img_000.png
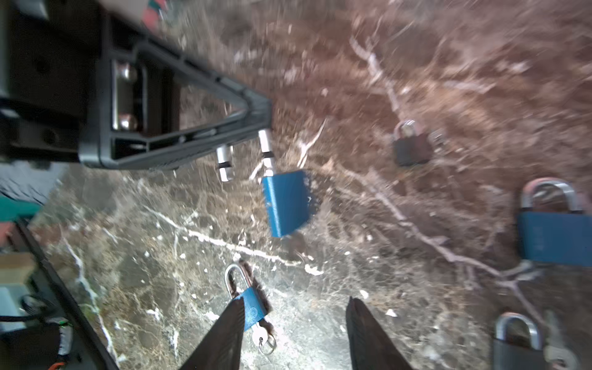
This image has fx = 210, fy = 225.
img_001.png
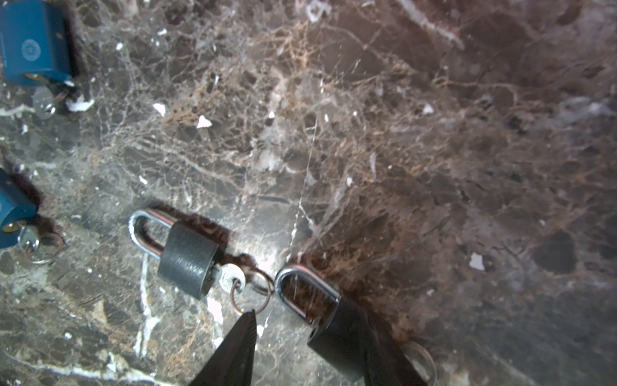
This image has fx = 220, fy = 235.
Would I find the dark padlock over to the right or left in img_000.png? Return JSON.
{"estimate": "right"}
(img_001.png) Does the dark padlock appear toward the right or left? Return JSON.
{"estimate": "left"}
